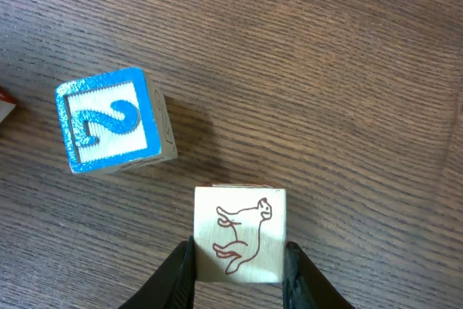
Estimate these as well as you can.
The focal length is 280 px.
**Which of the blue cube at pixel (109, 120) or the animal cube at pixel (238, 218) could be slid left, as the camera sees it, without getting any closer to the other? Return JSON.**
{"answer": "the blue cube"}

**When swapping the blue cube at pixel (109, 120) and the animal cube at pixel (238, 218), which object travels toward the left of the frame: the blue cube at pixel (109, 120) or the animal cube at pixel (238, 218)? Return JSON.**
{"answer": "the animal cube"}

